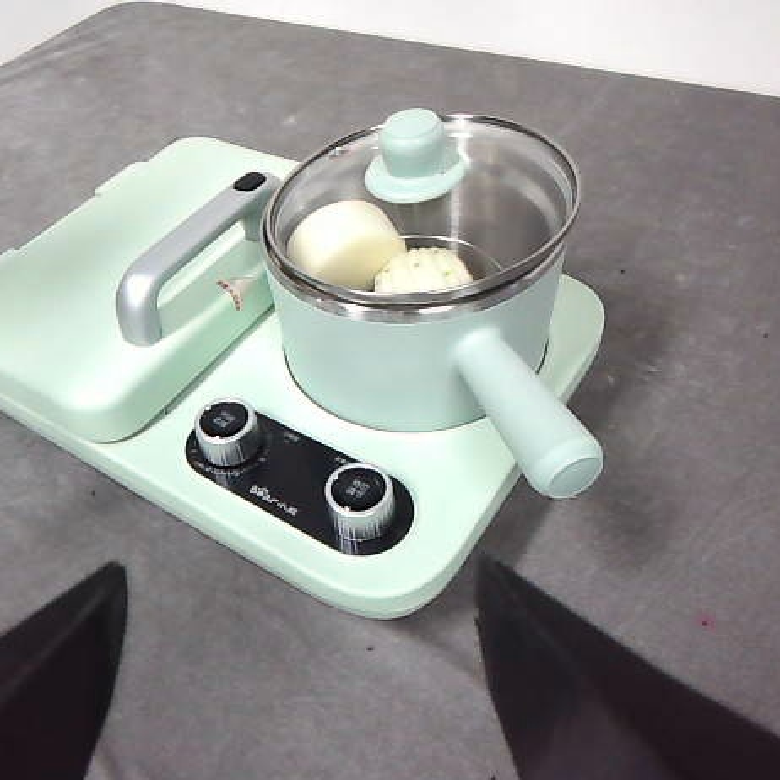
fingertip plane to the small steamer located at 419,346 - 238mm
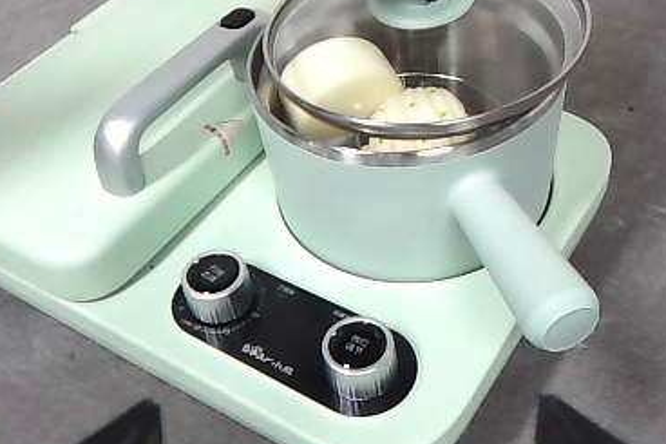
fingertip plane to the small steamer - 243mm
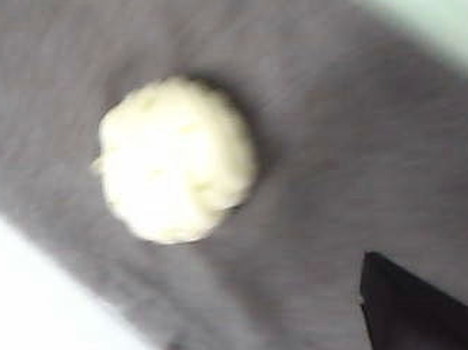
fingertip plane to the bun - 86mm
